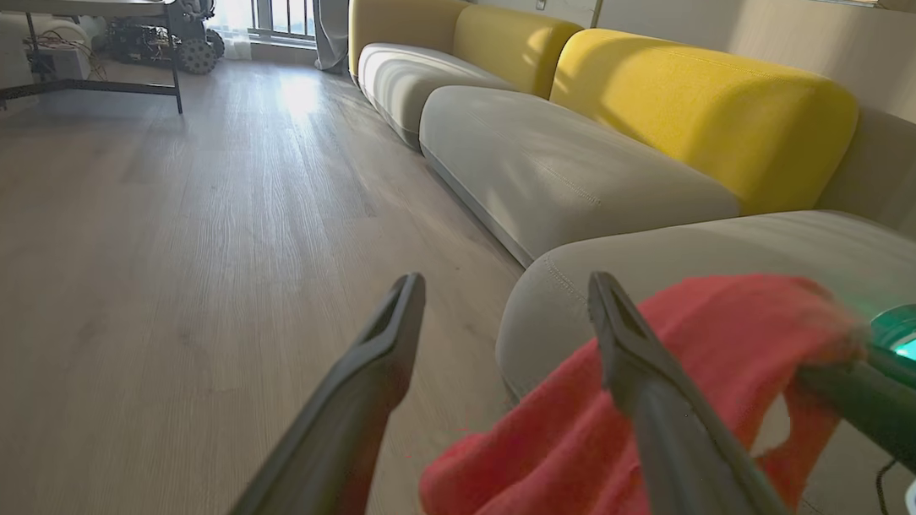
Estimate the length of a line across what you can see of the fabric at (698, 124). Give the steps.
Real size: about 107.6 cm
Endpoints: (553, 90), (841, 158)
Size in pixels = sqrt((841 - 553)^2 + (158 - 90)^2) = 296 px
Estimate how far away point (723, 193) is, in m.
1.10
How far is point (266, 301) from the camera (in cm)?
89.0
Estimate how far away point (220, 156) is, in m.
1.49
